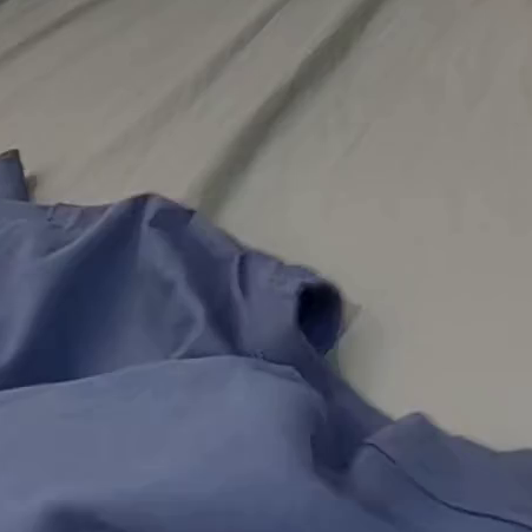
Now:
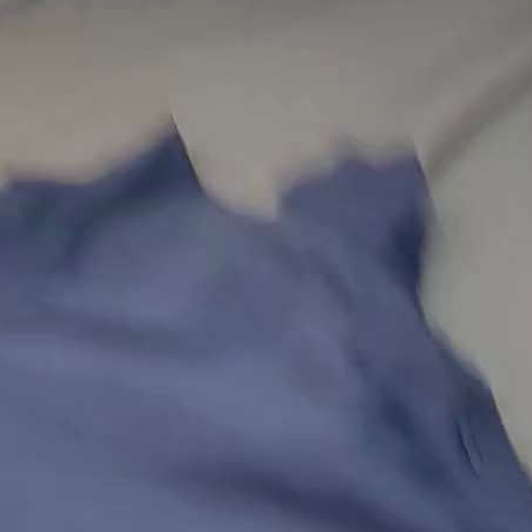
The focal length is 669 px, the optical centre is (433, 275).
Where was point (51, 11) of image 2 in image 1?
out of view
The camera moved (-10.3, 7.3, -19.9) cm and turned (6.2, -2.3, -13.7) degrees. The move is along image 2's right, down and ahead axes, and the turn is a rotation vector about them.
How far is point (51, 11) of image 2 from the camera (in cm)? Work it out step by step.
In image 1: out of view, so can't triangulate
Depth ≈ 131.1 cm
